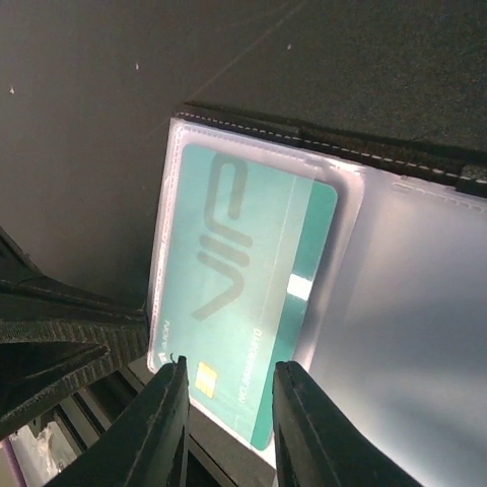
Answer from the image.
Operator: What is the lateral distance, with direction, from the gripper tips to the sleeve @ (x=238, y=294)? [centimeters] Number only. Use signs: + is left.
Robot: -0.3
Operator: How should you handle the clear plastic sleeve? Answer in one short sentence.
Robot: Grip it gently by its edge so the thin plastic doesn't crease or tear.
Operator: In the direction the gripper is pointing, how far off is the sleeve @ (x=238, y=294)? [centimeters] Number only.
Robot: 2.9
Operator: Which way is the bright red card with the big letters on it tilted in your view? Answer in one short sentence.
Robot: The card with the big letters is teal green, not red, and its top leans to the right.
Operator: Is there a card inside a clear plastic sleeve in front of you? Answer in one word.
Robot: Yes
